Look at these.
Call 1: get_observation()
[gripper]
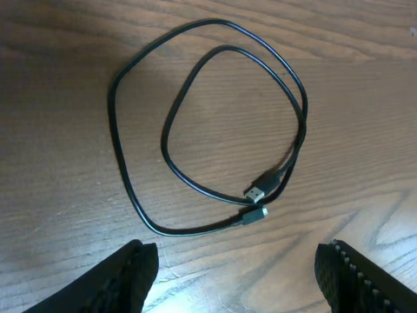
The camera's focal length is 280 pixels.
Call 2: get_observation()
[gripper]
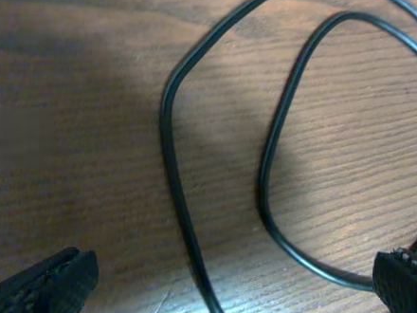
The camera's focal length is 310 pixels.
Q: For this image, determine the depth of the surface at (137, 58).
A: 4.9 in
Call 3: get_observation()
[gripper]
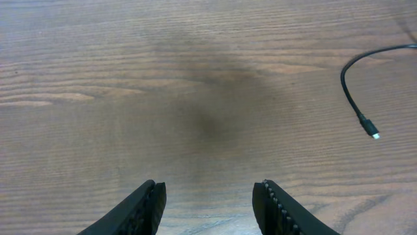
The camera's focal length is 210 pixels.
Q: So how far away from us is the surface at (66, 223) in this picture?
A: 9.8 in
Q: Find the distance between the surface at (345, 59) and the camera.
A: 12.6 in
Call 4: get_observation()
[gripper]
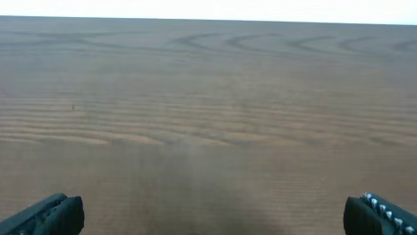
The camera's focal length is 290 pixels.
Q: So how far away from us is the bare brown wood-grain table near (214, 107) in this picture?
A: 14.8 in
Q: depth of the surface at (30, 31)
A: 20.9 in
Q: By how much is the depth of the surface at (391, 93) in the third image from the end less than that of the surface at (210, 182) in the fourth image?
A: 5.1 in
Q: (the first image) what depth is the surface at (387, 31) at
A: 14.3 in
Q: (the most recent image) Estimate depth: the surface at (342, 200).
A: 10.8 in
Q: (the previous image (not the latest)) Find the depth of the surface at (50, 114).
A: 11.6 in
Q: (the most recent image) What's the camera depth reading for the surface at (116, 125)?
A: 13.7 in
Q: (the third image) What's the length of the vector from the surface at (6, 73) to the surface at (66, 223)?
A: 9.8 in
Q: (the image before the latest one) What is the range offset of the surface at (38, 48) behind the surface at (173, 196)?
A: 3.0 in
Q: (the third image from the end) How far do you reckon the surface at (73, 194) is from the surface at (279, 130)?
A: 3.4 in
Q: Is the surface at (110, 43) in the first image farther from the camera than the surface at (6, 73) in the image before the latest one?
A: no
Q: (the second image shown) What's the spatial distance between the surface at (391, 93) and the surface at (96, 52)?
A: 5.8 in
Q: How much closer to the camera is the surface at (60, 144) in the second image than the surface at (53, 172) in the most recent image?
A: 7.1 in
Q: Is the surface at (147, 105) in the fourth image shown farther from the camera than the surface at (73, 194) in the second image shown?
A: yes
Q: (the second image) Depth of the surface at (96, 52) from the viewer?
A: 4.8 in
